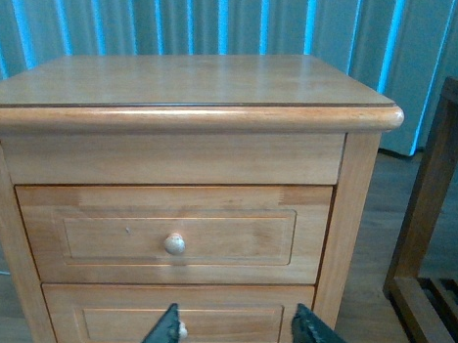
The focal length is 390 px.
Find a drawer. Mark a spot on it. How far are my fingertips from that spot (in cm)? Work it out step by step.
Where the fingertips would meet: at (227, 313), depth ~ 10.0 cm
Drawer: at (93, 235), depth ~ 48.0 cm
Ahead = object depth - fingertip depth = 48.0 - 10.0 = 38.0 cm
Right of the fingertips ~ -13.6 cm
Down from the fingertips ~ -1.1 cm
Straight-line distance = sqrt(ahead**2 + right**2 + down**2) = sqrt(38.0**2 + (-13.6)**2 + (-1.1)**2) = 40.4 cm
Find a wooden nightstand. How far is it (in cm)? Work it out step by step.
Pixel: (200, 182)
Opposite edges: (0, 236), (370, 176)
Span in the image = sqrt((370 - 0)**2 + (236 - 176)**2) = 375 px
True span ~ 44.3 cm
Distance = focal length * true span / span in the image = 390 * 44.3 / 375 = 46.1 cm
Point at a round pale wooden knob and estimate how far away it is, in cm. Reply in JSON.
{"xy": [173, 244], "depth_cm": 46.4}
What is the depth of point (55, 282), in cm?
52.1
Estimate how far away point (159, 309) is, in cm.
54.6
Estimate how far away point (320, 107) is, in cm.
38.8
